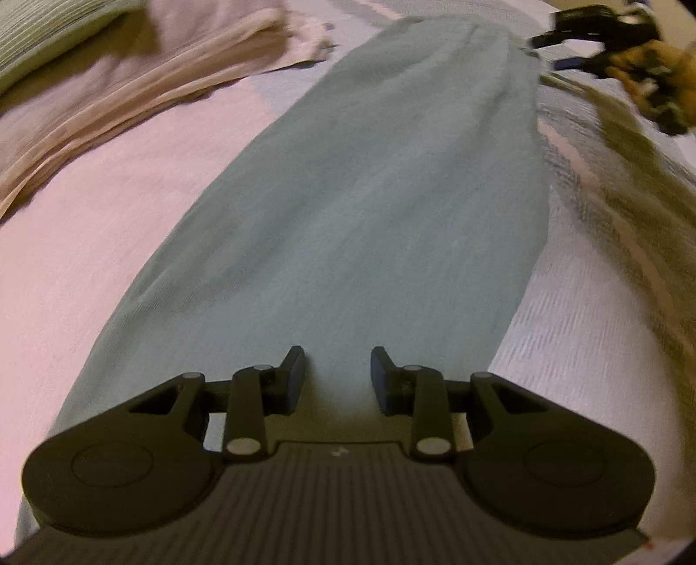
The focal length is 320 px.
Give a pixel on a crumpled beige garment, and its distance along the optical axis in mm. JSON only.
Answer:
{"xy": [130, 87], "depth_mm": 269}

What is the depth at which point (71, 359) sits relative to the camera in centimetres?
18.6

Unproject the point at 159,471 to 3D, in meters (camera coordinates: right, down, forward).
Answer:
(-0.036, 0.035, 0.047)

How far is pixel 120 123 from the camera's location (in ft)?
0.96

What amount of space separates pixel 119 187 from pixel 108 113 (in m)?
0.13

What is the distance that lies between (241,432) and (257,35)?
1.383 ft

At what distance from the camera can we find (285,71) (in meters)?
0.33

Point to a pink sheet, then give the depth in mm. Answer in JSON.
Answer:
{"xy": [108, 226], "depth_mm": 239}

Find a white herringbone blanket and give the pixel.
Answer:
(587, 347)

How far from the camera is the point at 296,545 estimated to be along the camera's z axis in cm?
3.7

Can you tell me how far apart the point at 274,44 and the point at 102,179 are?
0.850 feet

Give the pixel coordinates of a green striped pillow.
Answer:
(39,39)

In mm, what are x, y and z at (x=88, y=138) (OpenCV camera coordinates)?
(-326, -190, 280)

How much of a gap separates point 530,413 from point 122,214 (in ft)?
1.07

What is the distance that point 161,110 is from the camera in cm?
31.1

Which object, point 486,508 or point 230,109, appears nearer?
point 486,508

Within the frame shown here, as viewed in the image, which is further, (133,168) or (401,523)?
(133,168)

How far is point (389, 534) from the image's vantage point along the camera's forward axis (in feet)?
0.13

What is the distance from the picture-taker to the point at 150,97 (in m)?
0.29

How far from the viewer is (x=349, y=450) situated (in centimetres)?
6.2

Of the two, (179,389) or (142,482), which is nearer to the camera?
(142,482)
